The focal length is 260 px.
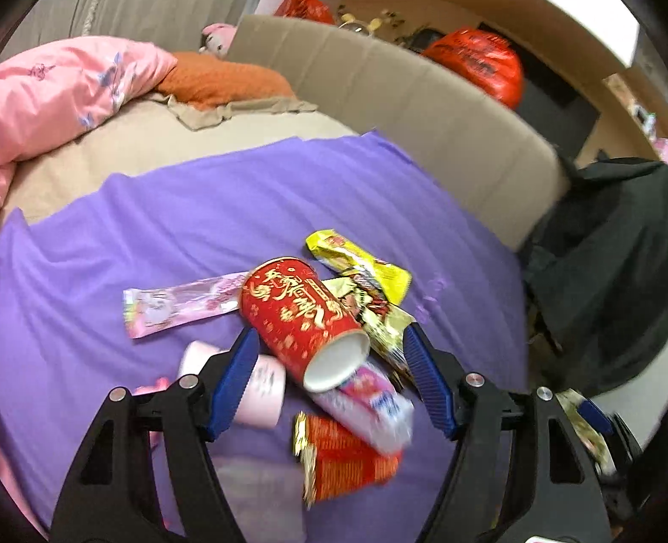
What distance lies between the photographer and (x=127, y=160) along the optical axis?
0.272 meters

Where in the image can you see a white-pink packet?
[370,406]

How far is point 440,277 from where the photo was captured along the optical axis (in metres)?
0.363

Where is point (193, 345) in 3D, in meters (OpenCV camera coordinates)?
(-0.091, 0.049, 0.147)

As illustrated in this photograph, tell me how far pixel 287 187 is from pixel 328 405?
30.4 centimetres

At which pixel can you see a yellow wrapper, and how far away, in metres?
(357, 261), 0.277 metres

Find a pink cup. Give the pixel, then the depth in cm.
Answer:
(259, 389), 14.3 cm

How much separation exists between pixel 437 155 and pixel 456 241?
0.348 m

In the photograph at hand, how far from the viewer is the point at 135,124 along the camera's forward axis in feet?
1.099

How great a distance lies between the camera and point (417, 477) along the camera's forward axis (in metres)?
0.162

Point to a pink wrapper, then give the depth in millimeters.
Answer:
[178, 304], 165 millimeters

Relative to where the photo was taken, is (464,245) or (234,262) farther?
(464,245)

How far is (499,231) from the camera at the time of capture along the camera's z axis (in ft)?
2.137

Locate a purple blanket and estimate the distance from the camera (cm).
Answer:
(204, 198), 28.1 cm

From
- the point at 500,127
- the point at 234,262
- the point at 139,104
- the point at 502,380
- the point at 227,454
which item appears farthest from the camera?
the point at 500,127

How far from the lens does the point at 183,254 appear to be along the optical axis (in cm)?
21.6

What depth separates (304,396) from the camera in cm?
18.8

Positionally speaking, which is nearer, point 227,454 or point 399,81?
point 227,454

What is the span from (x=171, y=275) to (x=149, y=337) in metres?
0.062

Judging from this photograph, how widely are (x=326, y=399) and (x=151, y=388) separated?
122 mm

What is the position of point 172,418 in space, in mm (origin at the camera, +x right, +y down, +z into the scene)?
(-43, 40, 52)

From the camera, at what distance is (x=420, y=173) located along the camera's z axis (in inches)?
26.35

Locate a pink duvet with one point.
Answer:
(55, 92)
